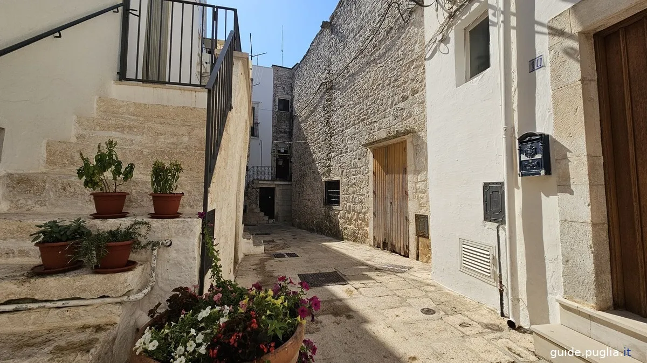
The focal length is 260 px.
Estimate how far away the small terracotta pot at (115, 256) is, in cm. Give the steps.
Opposite edges: (98, 267), (132, 241)
Physical span: about 24.6 cm
Apparent span = sqrt((132 - 98)^2 + (267 - 241)^2) = 43 px
Distance = focal length * physical span / apparent span = 260 * 24.6 / 43 = 148.7 cm
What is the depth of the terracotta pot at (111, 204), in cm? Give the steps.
Opposite edges: (90, 194), (128, 193)
Physical span: about 25.6 cm
Apparent span = sqrt((128 - 90)^2 + (194 - 193)^2) = 38 px
Distance = focal length * physical span / apparent span = 260 * 25.6 / 38 = 175.2 cm
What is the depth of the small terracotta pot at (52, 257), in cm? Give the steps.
Opposite edges: (34, 245), (74, 245)
Physical span: about 21.9 cm
Apparent span = 74 - 34 = 40 px
Distance = focal length * physical span / apparent span = 260 * 21.9 / 40 = 142.3 cm
